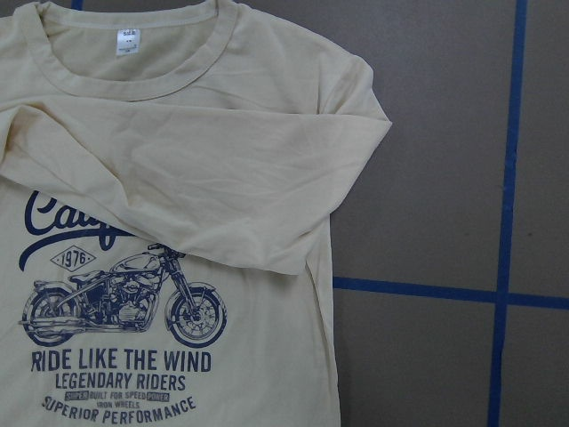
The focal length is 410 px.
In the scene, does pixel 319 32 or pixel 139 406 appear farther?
pixel 319 32

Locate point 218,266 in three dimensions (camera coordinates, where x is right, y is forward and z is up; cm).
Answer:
(-5.8, 35.4, -4.7)

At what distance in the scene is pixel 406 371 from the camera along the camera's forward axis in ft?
1.151

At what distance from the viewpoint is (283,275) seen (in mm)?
353

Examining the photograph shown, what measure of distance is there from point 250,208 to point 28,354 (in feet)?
0.744

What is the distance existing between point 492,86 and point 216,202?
0.266 meters

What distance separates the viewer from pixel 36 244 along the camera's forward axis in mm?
353

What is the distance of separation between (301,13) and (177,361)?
326 millimetres

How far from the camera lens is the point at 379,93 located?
367mm

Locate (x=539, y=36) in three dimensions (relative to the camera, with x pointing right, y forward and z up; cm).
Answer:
(22.9, 36.9, 15.8)

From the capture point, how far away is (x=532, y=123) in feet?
1.196

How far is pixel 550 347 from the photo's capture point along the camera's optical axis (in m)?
0.352

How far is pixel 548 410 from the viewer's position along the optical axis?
0.348 m

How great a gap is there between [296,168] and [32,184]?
227mm

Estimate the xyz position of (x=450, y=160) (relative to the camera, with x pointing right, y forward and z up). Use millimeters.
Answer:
(145, 363, 46)

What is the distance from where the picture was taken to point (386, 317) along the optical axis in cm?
35.4

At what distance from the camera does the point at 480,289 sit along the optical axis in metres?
0.355

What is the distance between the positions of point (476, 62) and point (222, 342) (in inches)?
13.12

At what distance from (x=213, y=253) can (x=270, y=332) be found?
0.275 ft
